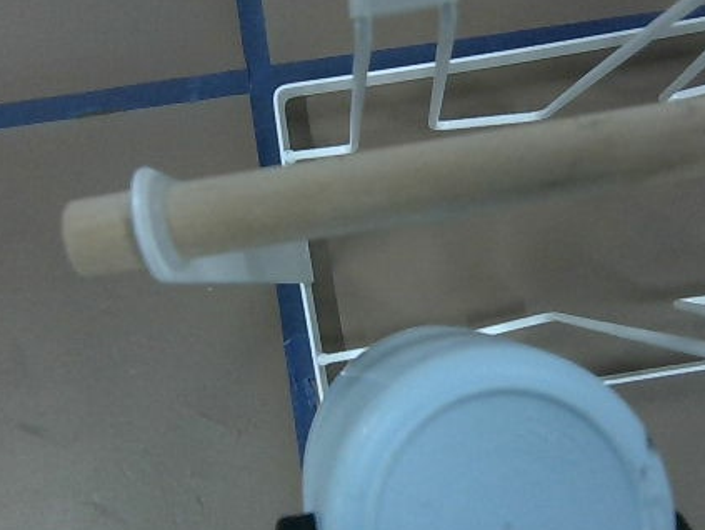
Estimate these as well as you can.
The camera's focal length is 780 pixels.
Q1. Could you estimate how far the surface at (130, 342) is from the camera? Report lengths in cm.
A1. From where the picture was taken, the surface at (130, 342) is about 31.3cm away.

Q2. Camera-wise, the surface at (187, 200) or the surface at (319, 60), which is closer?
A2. Looking at the surface at (187, 200) and the surface at (319, 60), the camera sits closer to the surface at (187, 200).

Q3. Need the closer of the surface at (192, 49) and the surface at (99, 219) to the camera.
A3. Checking the surface at (192, 49) against the surface at (99, 219), the one with less depth is the surface at (99, 219).

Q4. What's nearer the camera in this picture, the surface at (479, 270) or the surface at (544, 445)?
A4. Comparing the surface at (479, 270) with the surface at (544, 445), the nearer to the camera is the surface at (544, 445).

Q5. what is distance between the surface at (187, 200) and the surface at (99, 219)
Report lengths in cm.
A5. The segment joining the surface at (187, 200) and the surface at (99, 219) has a length of 1.5cm.

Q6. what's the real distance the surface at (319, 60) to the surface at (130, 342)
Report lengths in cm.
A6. The surface at (319, 60) and the surface at (130, 342) sit about 13.3cm from each other.

